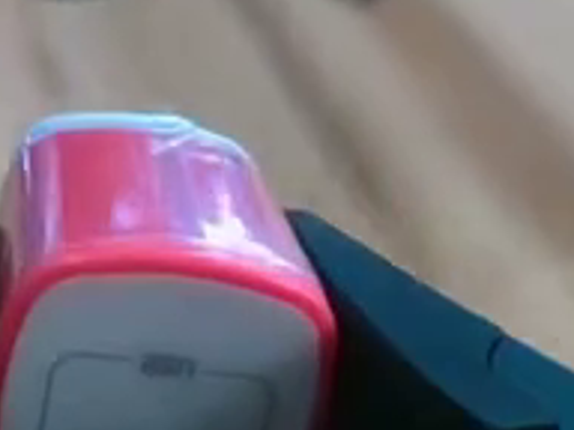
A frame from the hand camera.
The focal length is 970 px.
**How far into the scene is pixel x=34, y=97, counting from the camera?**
Estimated at 44.6 centimeters.

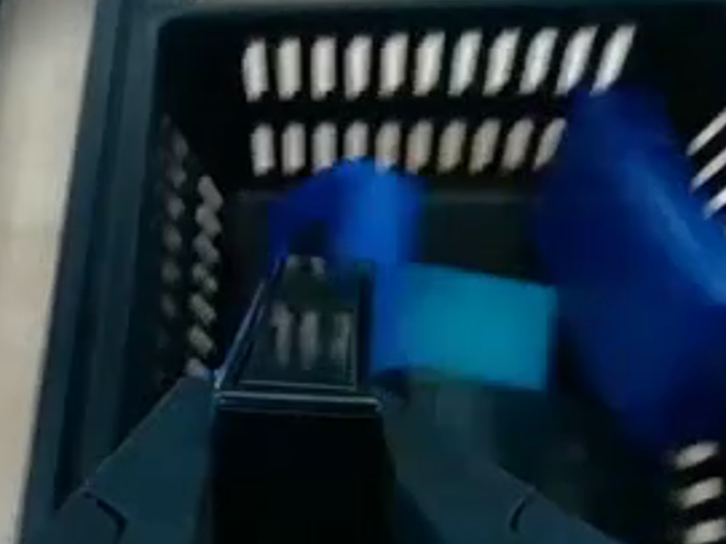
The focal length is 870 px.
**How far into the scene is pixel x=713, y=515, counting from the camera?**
Estimated at 16.7 centimeters.

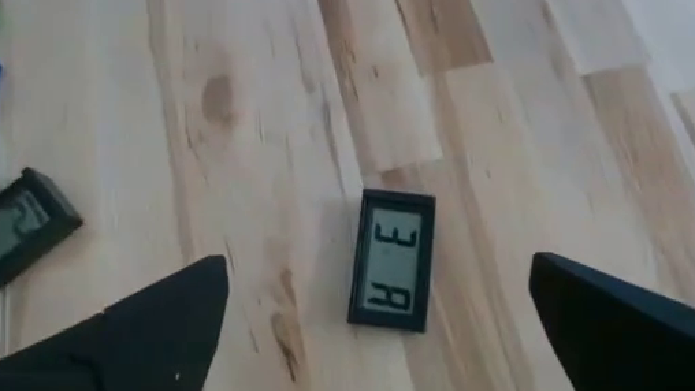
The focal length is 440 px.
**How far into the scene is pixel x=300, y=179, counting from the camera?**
Estimated at 22.6 centimeters.

